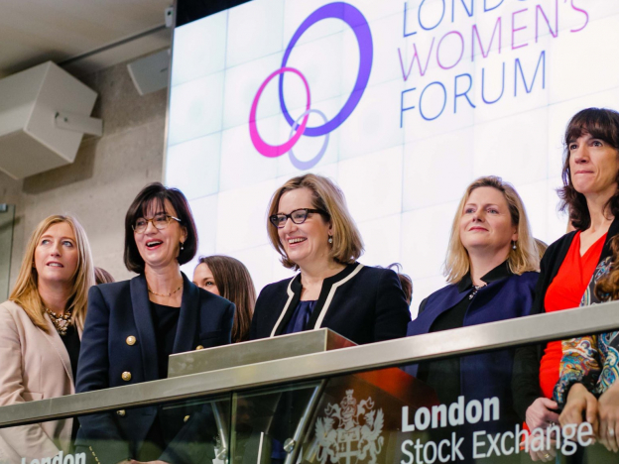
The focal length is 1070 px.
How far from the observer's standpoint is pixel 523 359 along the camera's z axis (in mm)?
1804

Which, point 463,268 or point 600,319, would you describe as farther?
point 463,268

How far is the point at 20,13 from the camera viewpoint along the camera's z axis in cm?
623

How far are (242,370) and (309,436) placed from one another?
214 mm

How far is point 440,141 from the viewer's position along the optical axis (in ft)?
14.5

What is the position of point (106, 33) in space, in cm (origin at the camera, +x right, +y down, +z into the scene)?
(-122, -120, 642)

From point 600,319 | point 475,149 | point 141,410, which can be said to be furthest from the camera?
point 475,149

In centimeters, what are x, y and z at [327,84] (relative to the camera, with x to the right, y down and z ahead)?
(9, -69, 500)

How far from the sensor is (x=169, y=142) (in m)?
5.61

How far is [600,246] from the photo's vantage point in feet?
8.86

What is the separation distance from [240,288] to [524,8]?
160 cm

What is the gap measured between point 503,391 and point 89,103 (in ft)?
17.2

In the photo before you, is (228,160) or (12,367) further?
(228,160)

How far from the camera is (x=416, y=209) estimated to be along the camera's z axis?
14.6 feet

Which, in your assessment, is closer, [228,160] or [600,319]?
[600,319]

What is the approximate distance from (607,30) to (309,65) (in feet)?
5.17

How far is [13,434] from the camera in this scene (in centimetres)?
258

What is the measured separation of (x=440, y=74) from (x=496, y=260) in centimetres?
157

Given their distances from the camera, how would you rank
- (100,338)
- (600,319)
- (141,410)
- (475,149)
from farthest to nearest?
(475,149)
(100,338)
(141,410)
(600,319)

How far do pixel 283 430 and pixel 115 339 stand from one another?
1.09 metres

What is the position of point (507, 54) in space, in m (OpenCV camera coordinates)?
(0.79, -0.72, 4.28)

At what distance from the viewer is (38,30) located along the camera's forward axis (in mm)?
6414

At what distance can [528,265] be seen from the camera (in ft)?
10.0
